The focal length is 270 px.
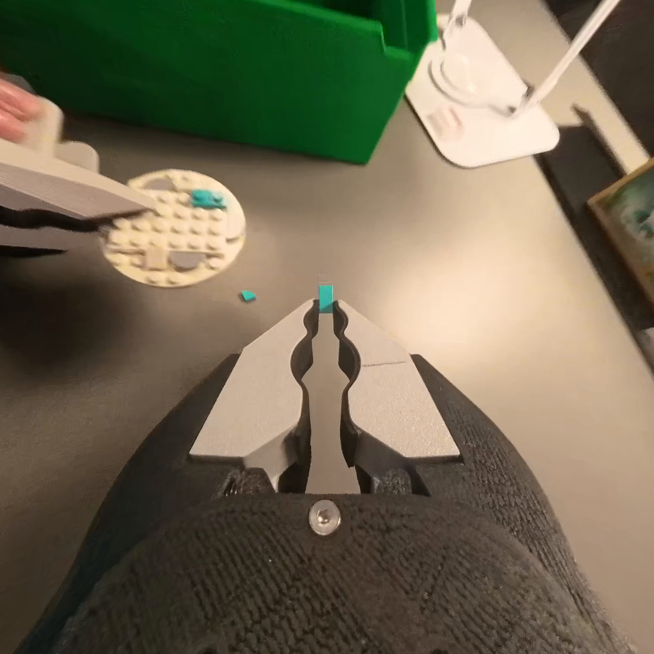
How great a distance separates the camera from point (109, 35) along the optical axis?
16.6 centimetres

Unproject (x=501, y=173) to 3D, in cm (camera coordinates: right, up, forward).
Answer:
(18.5, 16.3, 29.1)

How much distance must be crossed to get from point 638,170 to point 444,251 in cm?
20.0

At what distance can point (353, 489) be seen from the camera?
178mm

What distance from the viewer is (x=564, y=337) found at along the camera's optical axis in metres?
0.242

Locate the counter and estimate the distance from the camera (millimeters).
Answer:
(424, 283), 234 millimeters

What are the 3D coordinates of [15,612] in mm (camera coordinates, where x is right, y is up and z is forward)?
(-154, -141, 136)

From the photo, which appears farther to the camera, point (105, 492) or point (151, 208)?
point (105, 492)

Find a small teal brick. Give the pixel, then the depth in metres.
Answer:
(325,297), 0.153 metres

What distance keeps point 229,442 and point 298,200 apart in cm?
21.8

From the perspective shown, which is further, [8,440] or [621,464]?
[621,464]

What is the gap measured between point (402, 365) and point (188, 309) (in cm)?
16.3

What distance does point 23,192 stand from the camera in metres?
0.105

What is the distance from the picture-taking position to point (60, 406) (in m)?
0.164

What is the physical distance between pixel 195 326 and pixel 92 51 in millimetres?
185

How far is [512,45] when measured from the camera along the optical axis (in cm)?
36.5

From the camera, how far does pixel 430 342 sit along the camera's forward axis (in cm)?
21.9

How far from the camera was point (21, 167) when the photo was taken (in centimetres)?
10.1

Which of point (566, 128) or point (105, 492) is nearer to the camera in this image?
point (105, 492)
